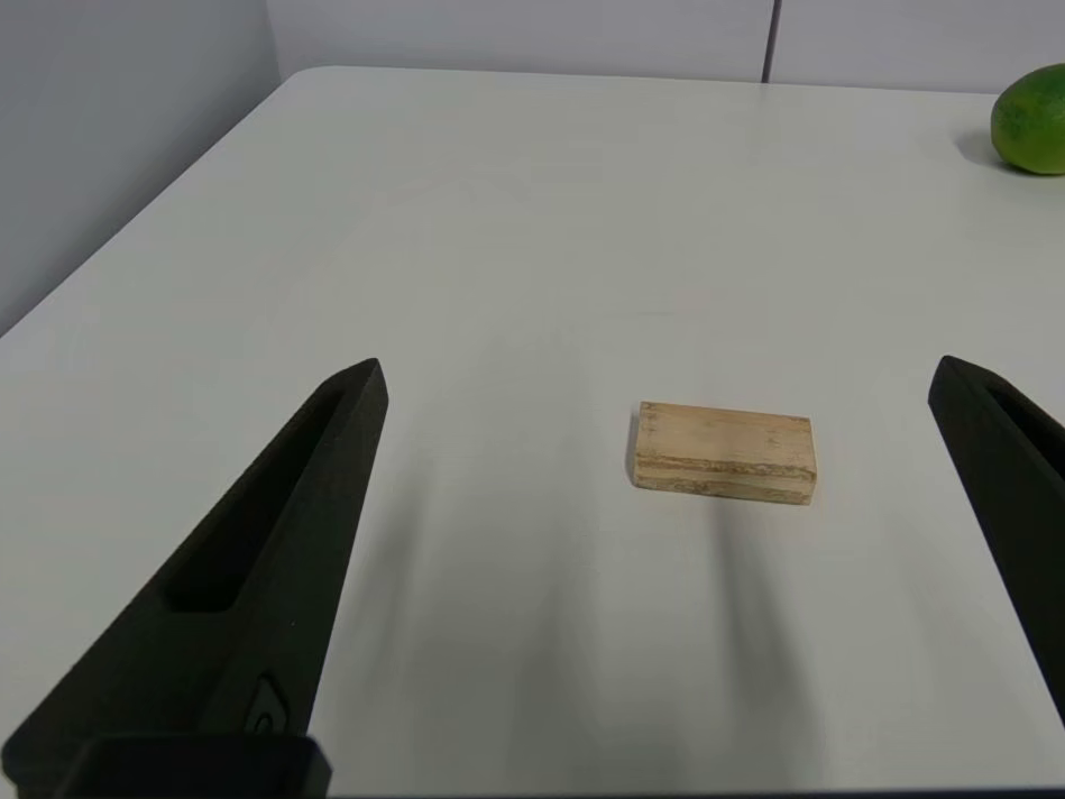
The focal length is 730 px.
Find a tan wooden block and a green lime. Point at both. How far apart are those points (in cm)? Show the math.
Tan wooden block: pixel (715, 452), depth: about 24.1 cm
Green lime: pixel (1064, 113), depth: about 42.9 cm
Gap in the image plane: about 30.5 cm
Depth gap = 42.9 - 24.1 = 18.8 cm
Distance = sqrt(gap in the image plane^2 + depth gap^2) = sqrt(30.5^2 + 18.8^2) = 35.8 cm
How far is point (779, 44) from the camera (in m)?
0.575
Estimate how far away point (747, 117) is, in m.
0.526
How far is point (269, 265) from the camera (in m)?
0.349
